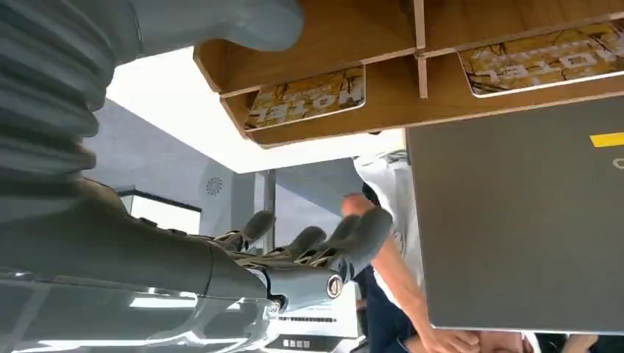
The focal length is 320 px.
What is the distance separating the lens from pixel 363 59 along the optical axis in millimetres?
143

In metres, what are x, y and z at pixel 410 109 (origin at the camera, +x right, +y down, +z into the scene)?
(0.049, -0.035, 0.158)

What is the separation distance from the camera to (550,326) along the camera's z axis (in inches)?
7.92

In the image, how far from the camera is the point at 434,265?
239 millimetres

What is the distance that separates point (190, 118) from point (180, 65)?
0.112 m

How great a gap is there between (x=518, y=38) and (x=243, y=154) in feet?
1.531

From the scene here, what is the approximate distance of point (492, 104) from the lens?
146mm

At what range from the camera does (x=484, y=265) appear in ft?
0.754

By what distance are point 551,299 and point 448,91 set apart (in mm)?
162

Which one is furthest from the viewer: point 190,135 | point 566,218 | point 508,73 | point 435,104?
point 190,135

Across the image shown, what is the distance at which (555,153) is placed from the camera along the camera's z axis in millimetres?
254

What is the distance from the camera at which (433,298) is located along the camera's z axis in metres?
0.228

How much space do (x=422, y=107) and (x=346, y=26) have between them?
0.176ft

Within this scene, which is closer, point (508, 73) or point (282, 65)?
point (508, 73)

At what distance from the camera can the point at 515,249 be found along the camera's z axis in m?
0.229

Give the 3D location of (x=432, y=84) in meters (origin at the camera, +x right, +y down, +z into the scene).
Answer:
(0.060, -0.047, 0.159)

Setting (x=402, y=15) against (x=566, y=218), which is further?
(x=566, y=218)

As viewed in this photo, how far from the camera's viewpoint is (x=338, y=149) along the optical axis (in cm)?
53.3

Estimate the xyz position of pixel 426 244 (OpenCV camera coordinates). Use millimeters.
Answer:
(89, 51, 248)

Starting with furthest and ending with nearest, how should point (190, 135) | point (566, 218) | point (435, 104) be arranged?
1. point (190, 135)
2. point (566, 218)
3. point (435, 104)

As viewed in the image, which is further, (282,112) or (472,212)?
(472,212)

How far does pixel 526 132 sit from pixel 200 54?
0.869 ft

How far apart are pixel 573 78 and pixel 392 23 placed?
7.4 cm
